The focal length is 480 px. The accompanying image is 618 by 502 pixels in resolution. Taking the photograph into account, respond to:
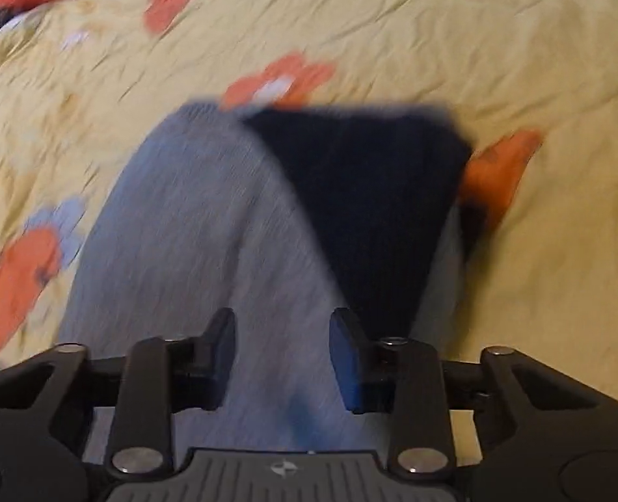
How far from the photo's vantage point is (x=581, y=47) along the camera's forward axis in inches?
10.89

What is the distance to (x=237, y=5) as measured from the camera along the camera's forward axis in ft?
1.62

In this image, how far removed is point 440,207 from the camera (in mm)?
212

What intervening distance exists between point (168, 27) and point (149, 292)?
424 millimetres

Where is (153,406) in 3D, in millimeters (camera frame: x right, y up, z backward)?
(-24, -25, -71)

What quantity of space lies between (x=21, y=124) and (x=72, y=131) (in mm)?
139

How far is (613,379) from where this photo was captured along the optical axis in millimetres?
167

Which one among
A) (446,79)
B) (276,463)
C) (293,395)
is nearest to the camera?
(276,463)

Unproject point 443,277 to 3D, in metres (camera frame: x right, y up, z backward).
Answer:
(0.057, -0.012, -0.202)

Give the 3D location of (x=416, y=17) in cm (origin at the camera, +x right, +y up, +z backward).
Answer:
(9.3, 19.4, -36.7)

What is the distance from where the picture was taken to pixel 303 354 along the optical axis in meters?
0.19

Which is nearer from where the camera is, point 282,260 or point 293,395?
point 293,395

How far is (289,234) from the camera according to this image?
22.3 centimetres

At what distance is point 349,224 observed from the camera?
216 mm

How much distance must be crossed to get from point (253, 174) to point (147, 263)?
7.3cm

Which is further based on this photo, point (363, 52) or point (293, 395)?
point (363, 52)

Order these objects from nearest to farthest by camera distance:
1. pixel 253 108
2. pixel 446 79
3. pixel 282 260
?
pixel 282 260, pixel 446 79, pixel 253 108

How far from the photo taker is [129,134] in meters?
0.41

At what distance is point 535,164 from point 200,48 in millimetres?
371

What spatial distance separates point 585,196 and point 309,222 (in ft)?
0.46

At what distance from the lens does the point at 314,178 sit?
243mm

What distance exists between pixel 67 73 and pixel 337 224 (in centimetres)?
51.7
